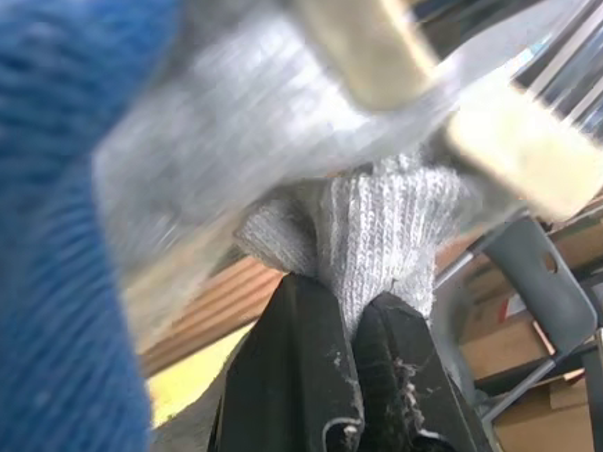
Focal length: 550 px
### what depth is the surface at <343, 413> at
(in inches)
It's 2.4 inches away.

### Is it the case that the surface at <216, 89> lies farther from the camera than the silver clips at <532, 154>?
Nope

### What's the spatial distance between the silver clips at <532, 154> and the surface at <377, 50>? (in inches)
They're about 1.5 inches apart.

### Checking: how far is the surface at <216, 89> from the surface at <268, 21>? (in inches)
Looks like 0.4 inches.

